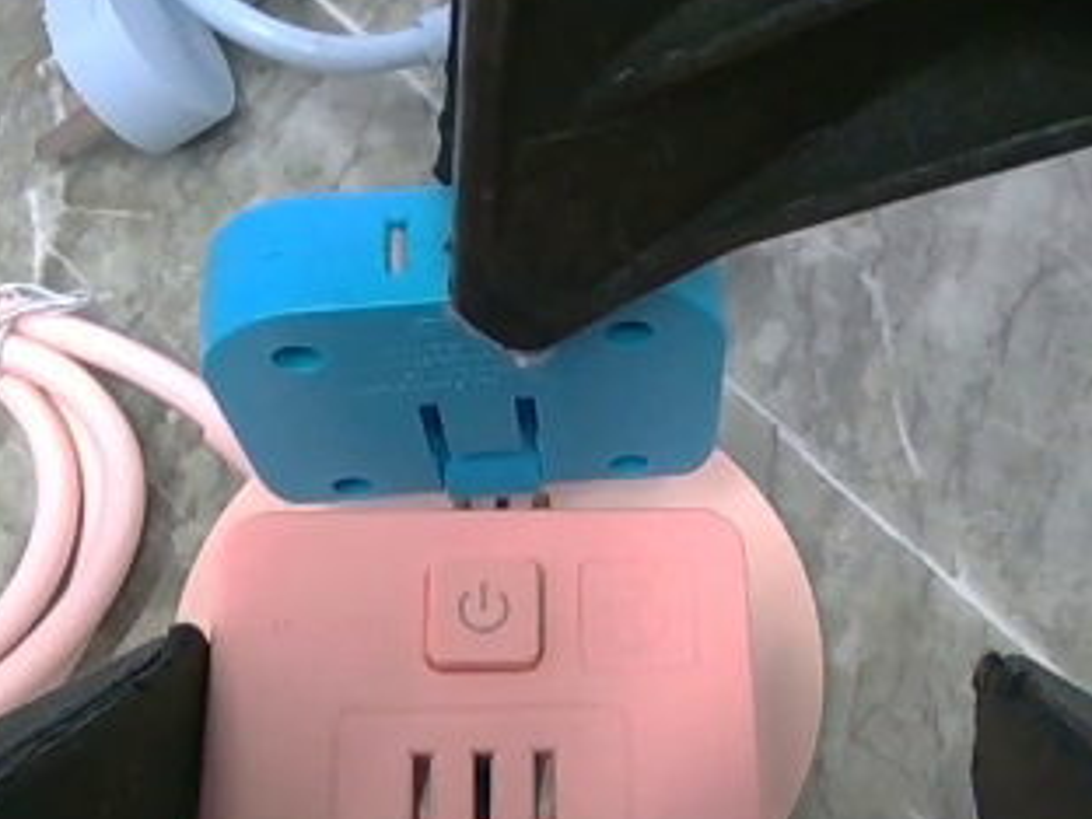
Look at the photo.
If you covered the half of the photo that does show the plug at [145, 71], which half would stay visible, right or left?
Right
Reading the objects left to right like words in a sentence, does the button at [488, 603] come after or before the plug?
After
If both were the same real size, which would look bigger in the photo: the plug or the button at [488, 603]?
The button
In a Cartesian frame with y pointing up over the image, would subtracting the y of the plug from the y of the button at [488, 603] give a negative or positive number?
Negative
